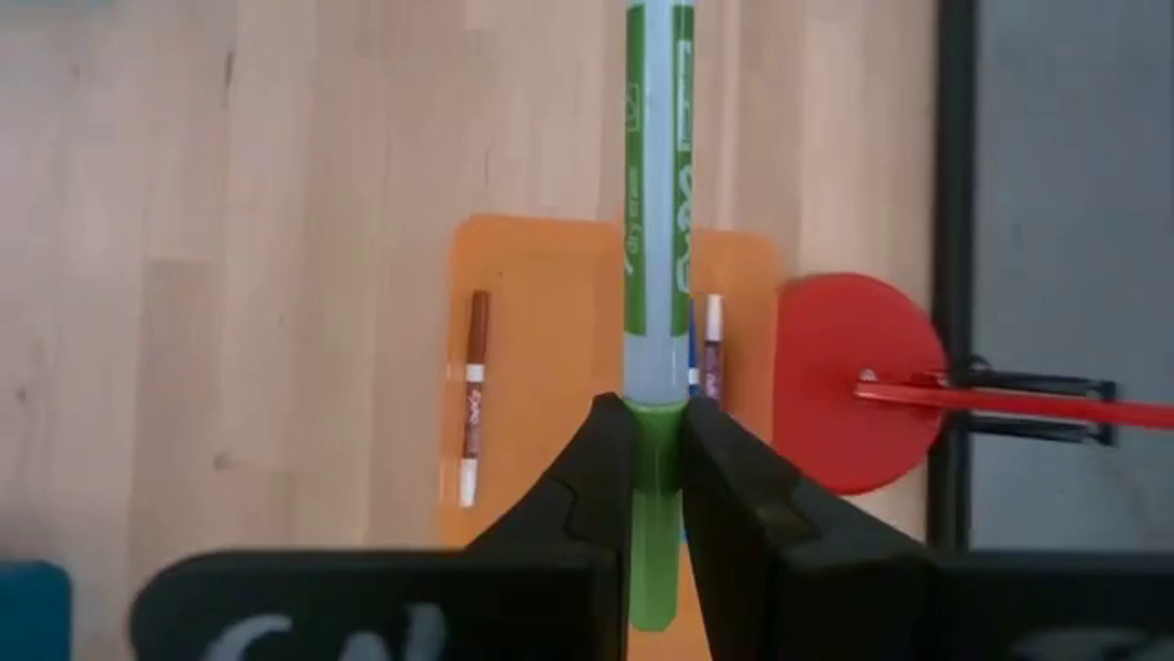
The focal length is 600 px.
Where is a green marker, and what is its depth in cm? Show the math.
Location: (657, 168)
Opposite edges: (625, 315), (687, 316)
Apparent size = sqrt((687 - 625)^2 + (316 - 315)^2) = 62 px
Real size ≈ 1.0 cm
Depth = focal length * real size / apparent size = 600 * 1.0 / 62 = 9.7 cm
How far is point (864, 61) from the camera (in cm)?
41.2
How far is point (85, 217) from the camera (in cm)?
35.8
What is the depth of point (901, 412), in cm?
38.3
